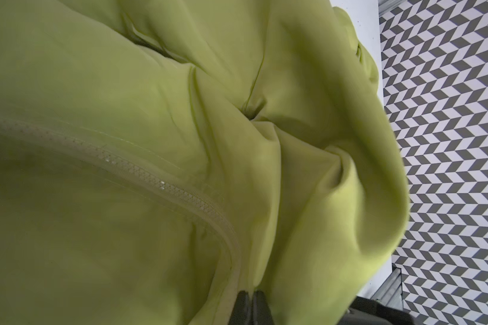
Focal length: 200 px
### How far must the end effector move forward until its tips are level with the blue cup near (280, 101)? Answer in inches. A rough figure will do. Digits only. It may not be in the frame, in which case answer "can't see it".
can't see it

### Is a pale woven zipper tape in the frame? Yes or no?
Yes.

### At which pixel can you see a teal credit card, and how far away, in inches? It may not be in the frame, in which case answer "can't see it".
can't see it

